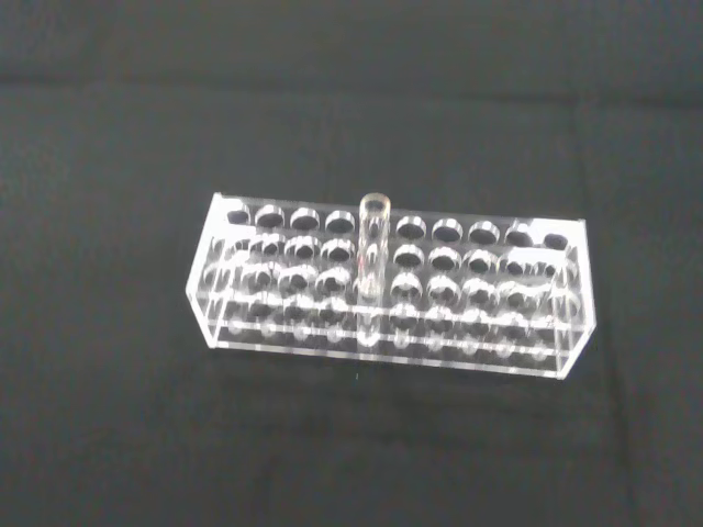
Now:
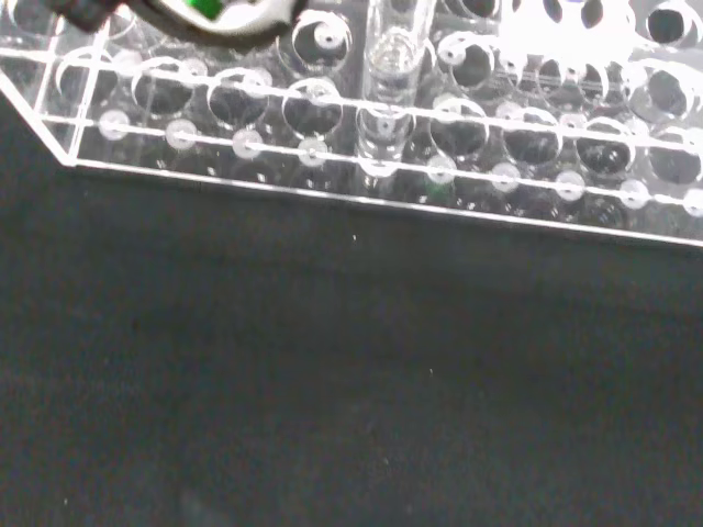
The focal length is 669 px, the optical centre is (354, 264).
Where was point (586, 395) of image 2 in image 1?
[483, 456]
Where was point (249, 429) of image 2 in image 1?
[303, 477]
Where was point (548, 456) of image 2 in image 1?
[463, 489]
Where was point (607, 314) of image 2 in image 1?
[495, 413]
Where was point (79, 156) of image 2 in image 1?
[218, 340]
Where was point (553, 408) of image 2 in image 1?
[465, 464]
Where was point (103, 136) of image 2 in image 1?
[230, 332]
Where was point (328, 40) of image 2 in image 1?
[340, 279]
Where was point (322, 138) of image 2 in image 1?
[338, 325]
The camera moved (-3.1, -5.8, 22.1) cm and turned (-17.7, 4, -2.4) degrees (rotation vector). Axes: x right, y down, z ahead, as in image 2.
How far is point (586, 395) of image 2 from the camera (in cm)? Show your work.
In image 1: (483, 456)
Lens distortion: small
Corrected for the turn = (483, 456) rotated by (17.7, -4, 2.4) degrees = (427, 247)
Parallax in x = 427 − 586 = -159 px
Pixels from centre = 427 − 354 = 73 px
Depth = (focal length × move right − pixels from centre × move ahead) / parallax = (669 × (-3.1) − 73 × 22.1) / (-159) = (-2073.9 − 1613.3) / (-159) = -3687.2 / (-159) = 23.2 cm
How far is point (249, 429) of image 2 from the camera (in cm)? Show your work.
In image 1: (303, 477)
Lens distortion: small
Corrected for the turn = (303, 477) rotated by (17.7, -4, 2.4) degrees = (255, 261)
Parallax in y = 261 − 429 = -168 px
Pixels from centre = 261 − 264 = -3 px
Depth = (focal length × move down − pixels from centre × move ahead) / parallax = (669 × (-5.8) − (-3) × 22.1) / (-168) = (-3880.2 − (-66.3)) / (-168) = -3813.9 / (-168) = 22.7 cm
